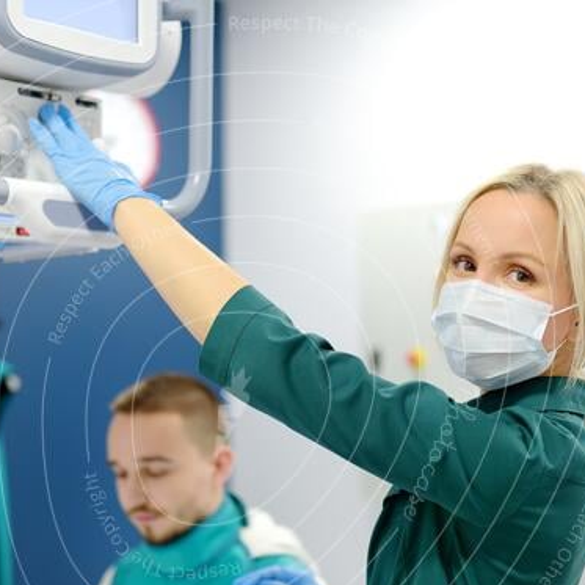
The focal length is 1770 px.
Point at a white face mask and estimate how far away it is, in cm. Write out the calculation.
Position in the image: (493, 333)
Edges: (436, 308), (552, 361)
Span in pixels = √((552 - 436)² + (361 - 308)²) = 128 px
Physical span ≈ 14.4 cm
Distance = focal length × physical span / span in pixels = 1770 × 14.4 / 128 = 199.1 cm
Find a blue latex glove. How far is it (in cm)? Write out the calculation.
Position in the image: (83, 163)
Edges: (39, 109), (119, 201)
Span in pixels = √((119 - 39)² + (201 - 109)²) = 122 px
Physical span ≈ 14.4 cm
Distance = focal length × physical span / span in pixels = 1770 × 14.4 / 122 = 208.9 cm
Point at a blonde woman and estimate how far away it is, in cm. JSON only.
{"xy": [446, 494], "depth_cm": 188.3}
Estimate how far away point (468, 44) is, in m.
3.77
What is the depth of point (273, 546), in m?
2.80
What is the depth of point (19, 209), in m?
2.08
